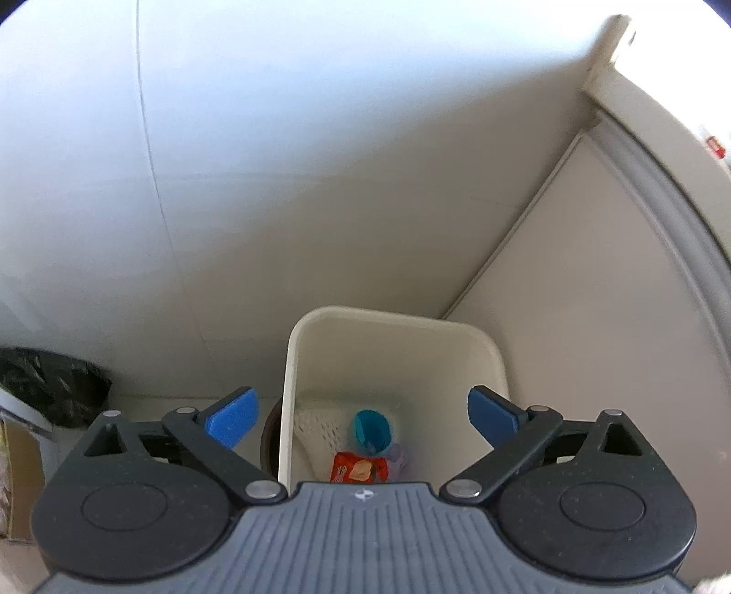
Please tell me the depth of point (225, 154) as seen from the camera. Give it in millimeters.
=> Point (225, 154) sits about 231 mm away.
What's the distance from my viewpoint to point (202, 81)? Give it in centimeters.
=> Point (202, 81) sits about 17.5 cm away.
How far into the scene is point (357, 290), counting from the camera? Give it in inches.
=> Its depth is about 16.1 in.
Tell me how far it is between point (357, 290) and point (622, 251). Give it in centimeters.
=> Roughly 29.3 cm.
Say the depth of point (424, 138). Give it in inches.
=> About 9.8 in.
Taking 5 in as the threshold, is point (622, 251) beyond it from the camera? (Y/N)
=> Y
